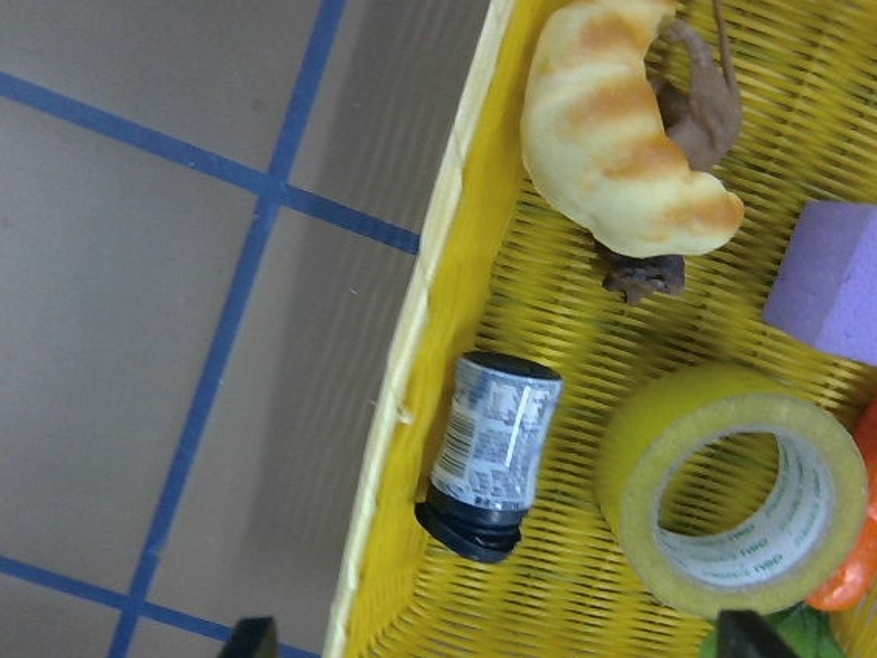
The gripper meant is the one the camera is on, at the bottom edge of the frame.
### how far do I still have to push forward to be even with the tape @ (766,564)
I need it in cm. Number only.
17.6

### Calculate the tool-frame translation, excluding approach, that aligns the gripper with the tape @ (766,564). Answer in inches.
5.6 right, 2.1 down

